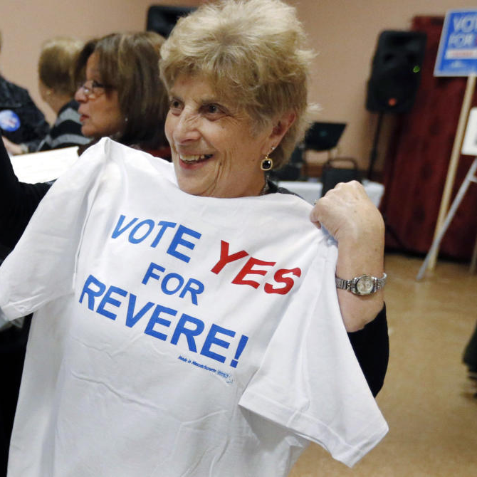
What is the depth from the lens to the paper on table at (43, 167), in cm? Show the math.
Edge pixels: (12, 166), (78, 156)
True span across the view ≈ 14.6 cm
Apparent span = sqrt((78 - 12)^2 + (166 - 156)^2) = 67 px
Focal length ≈ 510 px
Distance = focal length * true span / apparent span = 510 * 14.6 / 67 = 111.1 cm
